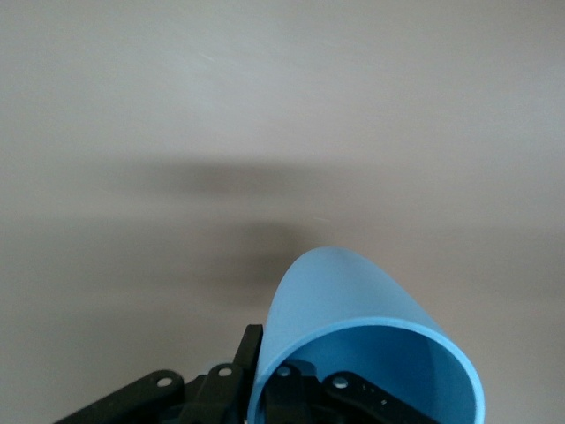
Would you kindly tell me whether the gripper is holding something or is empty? The gripper appears to be holding something, with one of its fingers inside the object's opening.
camera to pixel (x=541, y=200) distance pls
[centimeters] 36.8 cm
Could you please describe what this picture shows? The picture shows a light blue cup tilted on its side at a black gripper's fingers, in front of a plain greyish surface with soft, blurry shadows.
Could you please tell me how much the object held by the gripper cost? I'm sorry, but the price can't be determined from this photo.
